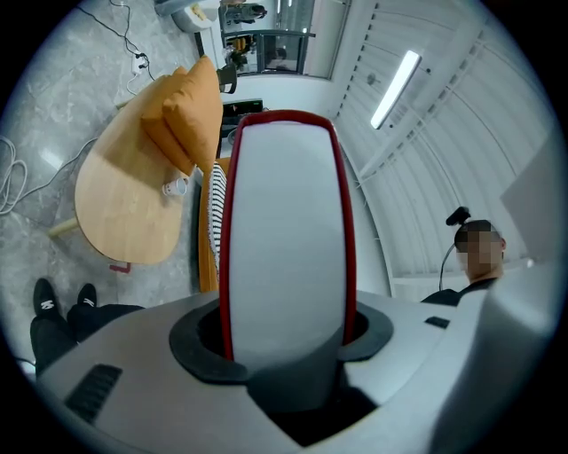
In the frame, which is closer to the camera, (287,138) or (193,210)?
(287,138)

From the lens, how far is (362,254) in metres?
1.941

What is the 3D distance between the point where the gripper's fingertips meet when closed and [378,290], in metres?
2.500

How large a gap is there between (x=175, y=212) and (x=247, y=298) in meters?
0.691

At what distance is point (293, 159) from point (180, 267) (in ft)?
4.737

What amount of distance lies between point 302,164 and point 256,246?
0.181 feet

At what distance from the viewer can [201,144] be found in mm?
421

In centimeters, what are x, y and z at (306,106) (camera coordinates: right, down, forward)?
(56.8, -267.6, 245.7)

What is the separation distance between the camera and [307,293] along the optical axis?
0.207 ft

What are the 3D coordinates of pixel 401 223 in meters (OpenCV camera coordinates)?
(1.832, -0.002, 1.652)

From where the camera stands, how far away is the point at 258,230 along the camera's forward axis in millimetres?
69

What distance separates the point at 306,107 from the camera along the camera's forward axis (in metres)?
2.472

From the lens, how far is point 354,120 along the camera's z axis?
2.165 meters

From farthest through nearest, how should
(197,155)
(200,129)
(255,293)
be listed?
(197,155), (200,129), (255,293)

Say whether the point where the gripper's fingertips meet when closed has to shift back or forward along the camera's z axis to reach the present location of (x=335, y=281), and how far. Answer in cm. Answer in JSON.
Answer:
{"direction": "back", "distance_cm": 4.6}

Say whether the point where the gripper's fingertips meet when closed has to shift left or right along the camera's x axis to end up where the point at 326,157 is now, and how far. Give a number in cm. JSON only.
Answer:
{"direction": "right", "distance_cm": 2.0}

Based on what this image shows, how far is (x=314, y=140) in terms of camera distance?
0.081 meters

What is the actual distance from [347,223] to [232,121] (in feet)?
10.035

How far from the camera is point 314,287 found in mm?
64

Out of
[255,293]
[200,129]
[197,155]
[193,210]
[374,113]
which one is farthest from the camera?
[374,113]

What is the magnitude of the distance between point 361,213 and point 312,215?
2513 millimetres

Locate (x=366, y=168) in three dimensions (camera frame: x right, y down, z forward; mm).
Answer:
(1459, -961, 1976)

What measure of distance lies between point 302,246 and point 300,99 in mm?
3531

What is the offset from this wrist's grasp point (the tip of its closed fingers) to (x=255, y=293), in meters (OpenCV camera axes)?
(-0.021, -0.018, -0.047)

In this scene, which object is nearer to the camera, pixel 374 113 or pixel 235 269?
pixel 235 269

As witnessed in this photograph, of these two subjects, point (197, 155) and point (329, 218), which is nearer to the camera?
point (329, 218)

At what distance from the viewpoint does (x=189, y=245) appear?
1270mm
